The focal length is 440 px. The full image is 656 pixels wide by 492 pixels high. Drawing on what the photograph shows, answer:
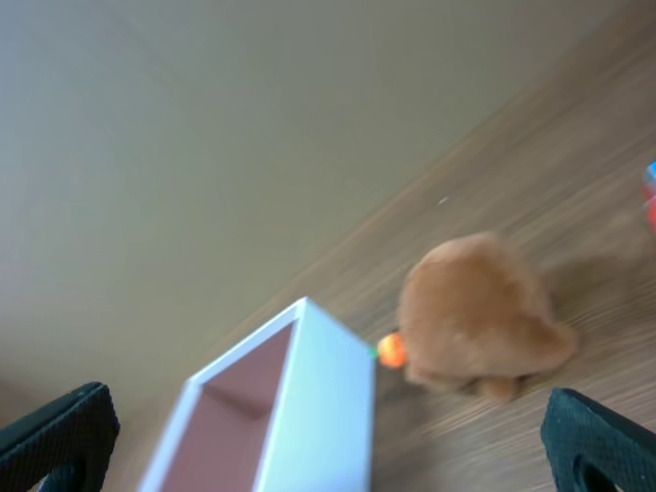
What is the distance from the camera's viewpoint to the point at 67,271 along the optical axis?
0.756 metres

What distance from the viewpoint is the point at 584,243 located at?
0.312m

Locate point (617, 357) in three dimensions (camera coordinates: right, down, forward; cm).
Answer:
(15.9, 6.1, 24.2)

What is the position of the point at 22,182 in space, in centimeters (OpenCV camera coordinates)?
(-46.3, -9.6, 66.8)

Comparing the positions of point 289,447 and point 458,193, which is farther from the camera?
point 458,193

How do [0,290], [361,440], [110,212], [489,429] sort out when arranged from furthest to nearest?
[0,290]
[110,212]
[361,440]
[489,429]

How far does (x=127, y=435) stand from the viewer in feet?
2.854

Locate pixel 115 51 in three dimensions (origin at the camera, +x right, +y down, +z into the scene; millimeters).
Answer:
(-266, -244, 552)

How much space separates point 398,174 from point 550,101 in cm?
20.9

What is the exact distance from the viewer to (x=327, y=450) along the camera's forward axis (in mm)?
299

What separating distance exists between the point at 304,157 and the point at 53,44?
1.127 ft

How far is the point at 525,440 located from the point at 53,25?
0.656 m

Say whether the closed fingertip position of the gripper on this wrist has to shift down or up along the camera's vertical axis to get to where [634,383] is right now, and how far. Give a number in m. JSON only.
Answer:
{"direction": "down", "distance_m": 0.036}

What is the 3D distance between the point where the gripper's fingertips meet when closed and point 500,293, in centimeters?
18.8

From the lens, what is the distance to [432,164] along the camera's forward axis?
59.6 cm

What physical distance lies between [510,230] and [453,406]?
6.45 inches

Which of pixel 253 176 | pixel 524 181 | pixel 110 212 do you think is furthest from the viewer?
pixel 110 212

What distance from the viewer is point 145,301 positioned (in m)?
0.780

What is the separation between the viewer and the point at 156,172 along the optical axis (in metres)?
0.642

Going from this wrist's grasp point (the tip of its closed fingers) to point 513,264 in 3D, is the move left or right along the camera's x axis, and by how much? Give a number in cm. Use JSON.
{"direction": "right", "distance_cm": 11.1}

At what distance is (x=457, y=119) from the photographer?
56.7 cm

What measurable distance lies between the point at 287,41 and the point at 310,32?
0.030 meters

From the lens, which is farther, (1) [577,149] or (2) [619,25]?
(2) [619,25]

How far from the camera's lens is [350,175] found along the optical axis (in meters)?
0.622

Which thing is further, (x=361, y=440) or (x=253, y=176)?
(x=253, y=176)

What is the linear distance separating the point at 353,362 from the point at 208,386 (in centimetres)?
17.5

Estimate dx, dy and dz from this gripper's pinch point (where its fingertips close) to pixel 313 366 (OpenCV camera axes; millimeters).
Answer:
(-11, 59, 247)
